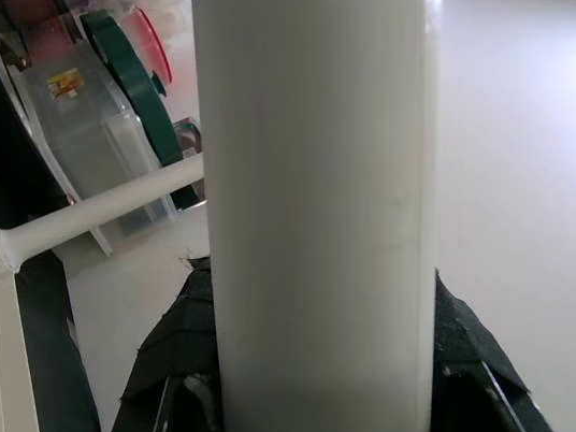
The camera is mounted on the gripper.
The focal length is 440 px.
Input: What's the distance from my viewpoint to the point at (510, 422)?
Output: approximately 57 millimeters
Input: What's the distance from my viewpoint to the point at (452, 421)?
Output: approximately 64 millimeters
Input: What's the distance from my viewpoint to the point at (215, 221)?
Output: approximately 61 millimeters
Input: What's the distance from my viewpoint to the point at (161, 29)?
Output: approximately 885 millimeters
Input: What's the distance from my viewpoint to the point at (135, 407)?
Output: approximately 60 millimeters
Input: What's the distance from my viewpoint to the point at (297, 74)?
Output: approximately 54 millimeters
